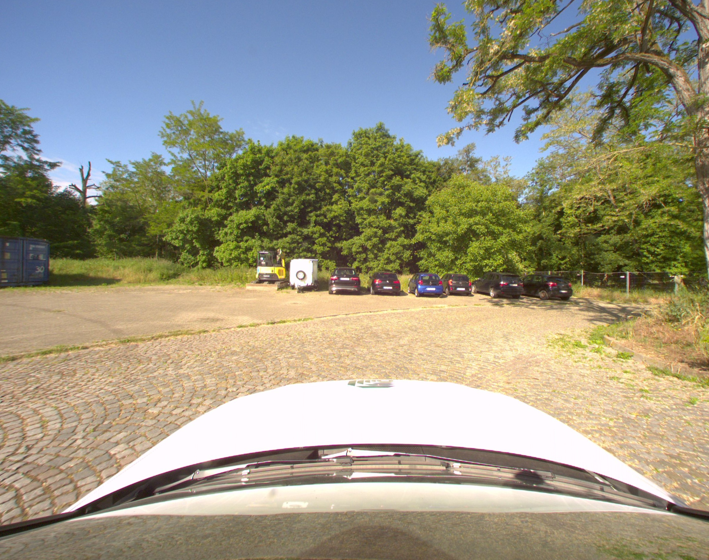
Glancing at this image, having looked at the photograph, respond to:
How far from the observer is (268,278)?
18720mm

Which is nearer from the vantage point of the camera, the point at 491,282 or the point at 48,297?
the point at 48,297

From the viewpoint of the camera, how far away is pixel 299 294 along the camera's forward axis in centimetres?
1573

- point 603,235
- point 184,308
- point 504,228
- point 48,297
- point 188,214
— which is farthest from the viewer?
point 603,235

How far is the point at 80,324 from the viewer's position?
7.43 metres

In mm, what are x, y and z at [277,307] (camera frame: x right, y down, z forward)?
(-2934, 1027, 10967)

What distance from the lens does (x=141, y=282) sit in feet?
63.3

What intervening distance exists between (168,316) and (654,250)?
92.0 ft

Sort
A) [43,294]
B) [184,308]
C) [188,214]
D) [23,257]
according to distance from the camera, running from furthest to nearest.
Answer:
[188,214] > [23,257] > [43,294] > [184,308]

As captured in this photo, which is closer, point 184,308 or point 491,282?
point 184,308

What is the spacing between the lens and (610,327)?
24.5 feet

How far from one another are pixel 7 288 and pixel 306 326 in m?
17.1

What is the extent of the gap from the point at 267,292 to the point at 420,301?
27.8 feet

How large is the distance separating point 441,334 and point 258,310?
6540mm

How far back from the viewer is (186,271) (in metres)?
24.0

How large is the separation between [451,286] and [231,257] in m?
19.8

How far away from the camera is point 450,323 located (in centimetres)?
833

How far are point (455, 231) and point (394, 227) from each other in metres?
6.67

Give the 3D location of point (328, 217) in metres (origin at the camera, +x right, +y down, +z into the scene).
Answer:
(-2.66, -6.43, 28.90)

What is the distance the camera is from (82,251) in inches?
1135

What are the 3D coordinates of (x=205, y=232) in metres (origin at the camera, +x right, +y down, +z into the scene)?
(-14.95, -4.73, 28.72)

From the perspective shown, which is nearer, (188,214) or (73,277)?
(73,277)

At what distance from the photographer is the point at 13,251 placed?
1503cm
